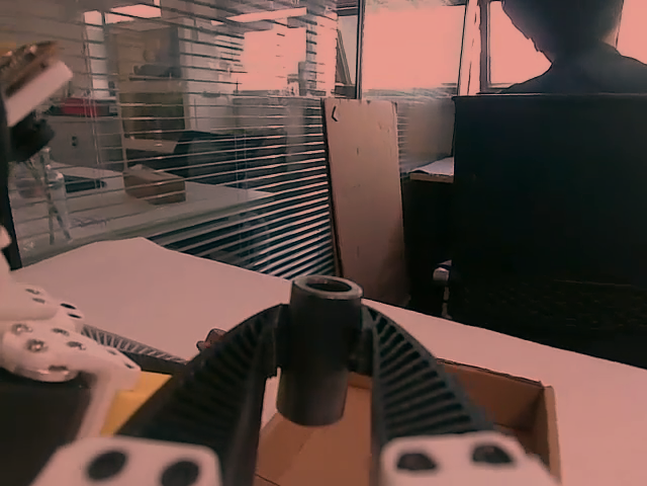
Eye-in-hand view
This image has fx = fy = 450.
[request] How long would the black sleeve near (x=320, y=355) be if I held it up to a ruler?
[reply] 0.040 m
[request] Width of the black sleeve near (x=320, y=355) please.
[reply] 0.016 m
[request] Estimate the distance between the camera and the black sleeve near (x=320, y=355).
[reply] 0.118 m
